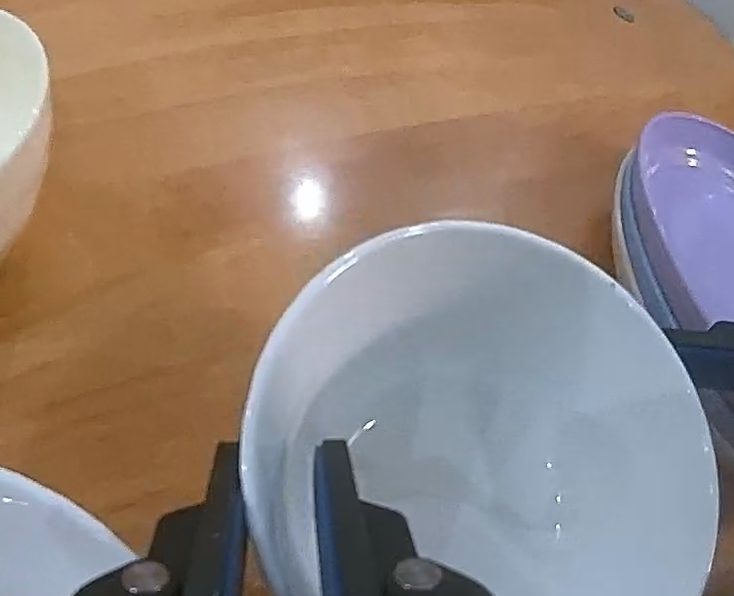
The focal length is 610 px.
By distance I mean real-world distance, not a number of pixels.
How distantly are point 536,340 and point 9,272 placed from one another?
0.173 metres

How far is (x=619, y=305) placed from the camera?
15.2 centimetres

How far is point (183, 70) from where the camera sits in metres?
0.259

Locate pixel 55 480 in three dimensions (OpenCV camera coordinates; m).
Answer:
(-0.089, 0.054, 0.154)

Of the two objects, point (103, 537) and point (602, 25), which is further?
point (602, 25)

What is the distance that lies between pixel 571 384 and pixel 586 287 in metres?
0.029

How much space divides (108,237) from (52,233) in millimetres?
22

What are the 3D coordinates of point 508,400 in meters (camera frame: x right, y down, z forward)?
(0.041, 0.029, 0.171)

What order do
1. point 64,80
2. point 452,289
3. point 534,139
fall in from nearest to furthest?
point 452,289 → point 64,80 → point 534,139

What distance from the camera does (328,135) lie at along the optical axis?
0.254m

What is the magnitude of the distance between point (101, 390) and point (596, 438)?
0.147 metres

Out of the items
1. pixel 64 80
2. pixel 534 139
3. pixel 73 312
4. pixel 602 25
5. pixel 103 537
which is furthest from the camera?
pixel 602 25

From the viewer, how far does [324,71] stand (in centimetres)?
27.9

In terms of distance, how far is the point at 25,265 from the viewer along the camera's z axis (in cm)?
18.8

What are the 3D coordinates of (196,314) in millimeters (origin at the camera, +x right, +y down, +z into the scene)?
(-56, 5, 195)

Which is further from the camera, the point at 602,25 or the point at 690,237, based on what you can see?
the point at 602,25

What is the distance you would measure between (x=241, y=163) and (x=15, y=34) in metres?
0.103

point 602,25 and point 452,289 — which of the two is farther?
point 602,25

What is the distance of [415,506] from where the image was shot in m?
0.165

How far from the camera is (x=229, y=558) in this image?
3.28 inches

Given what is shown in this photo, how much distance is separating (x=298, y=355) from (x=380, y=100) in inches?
7.09

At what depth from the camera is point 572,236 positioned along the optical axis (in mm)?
257

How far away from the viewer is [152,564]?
78 millimetres
